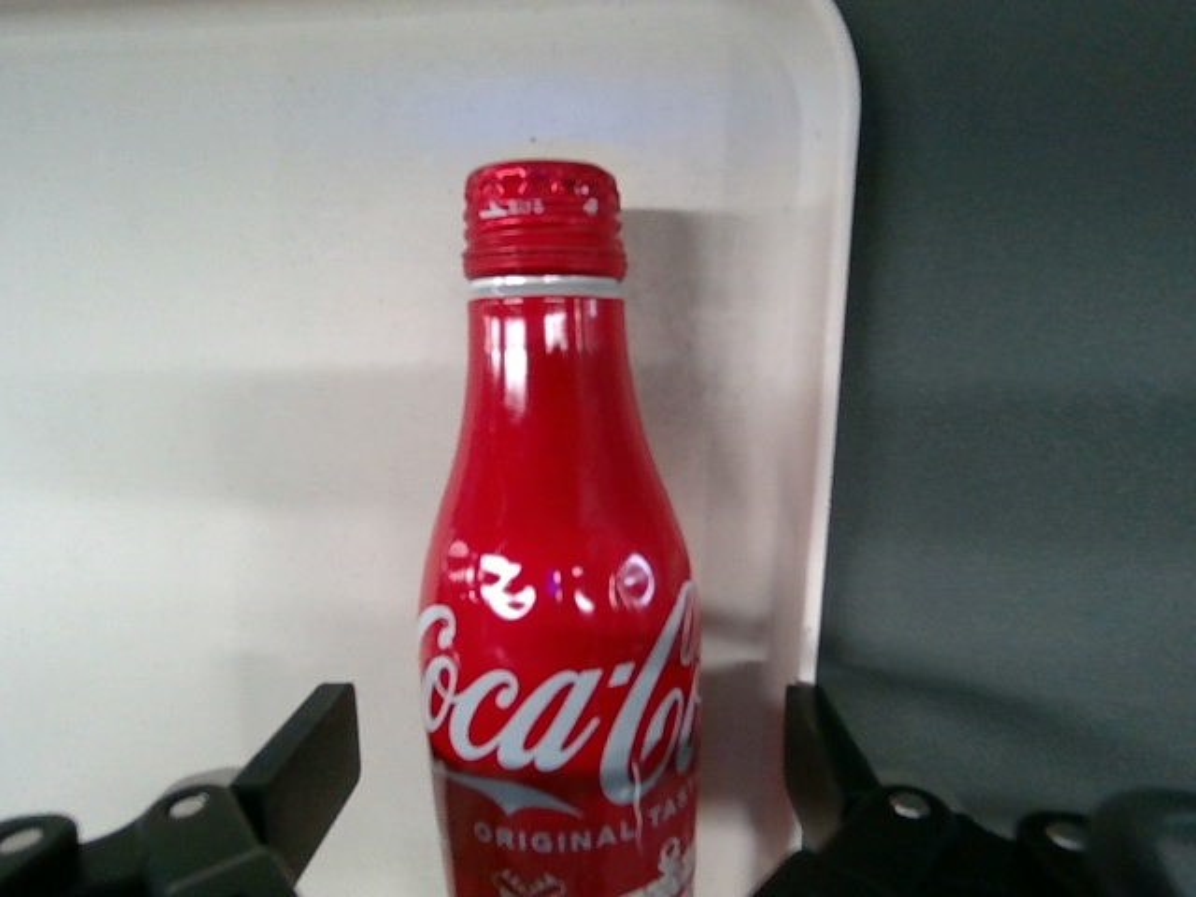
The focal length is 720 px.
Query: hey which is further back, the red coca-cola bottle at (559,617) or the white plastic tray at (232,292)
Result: The white plastic tray.
